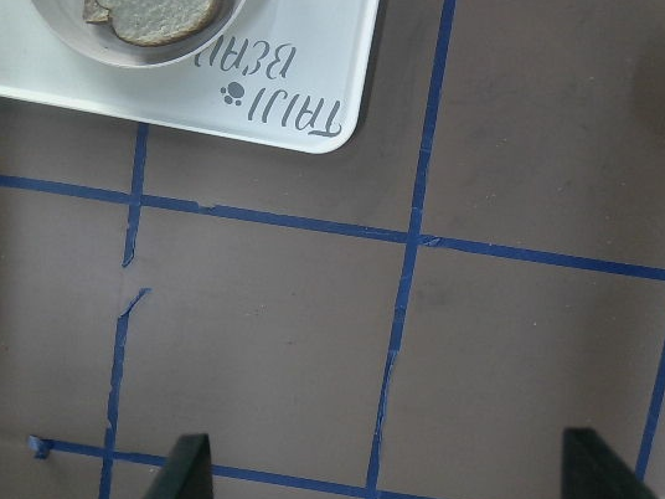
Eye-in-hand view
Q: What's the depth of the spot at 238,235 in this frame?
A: About 20 in.
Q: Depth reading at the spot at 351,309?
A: About 20 in.
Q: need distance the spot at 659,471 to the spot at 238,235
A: About 17 in.
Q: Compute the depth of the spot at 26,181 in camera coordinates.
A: About 20 in.
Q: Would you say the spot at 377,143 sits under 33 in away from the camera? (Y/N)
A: Y.
